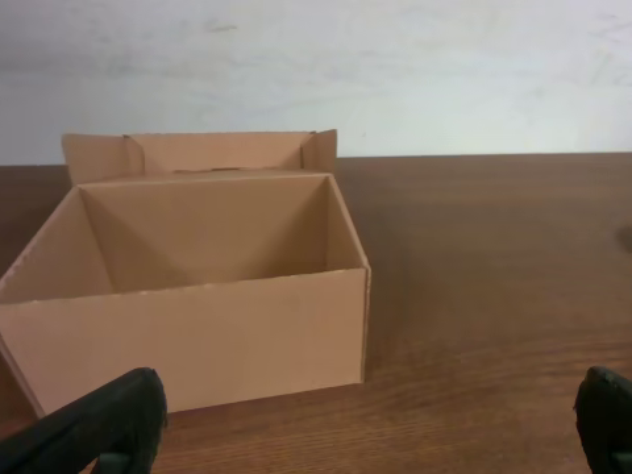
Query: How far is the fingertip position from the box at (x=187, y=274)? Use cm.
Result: 31.6
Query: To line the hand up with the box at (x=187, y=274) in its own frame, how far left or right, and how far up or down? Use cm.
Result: 16.2 left, 11.7 down
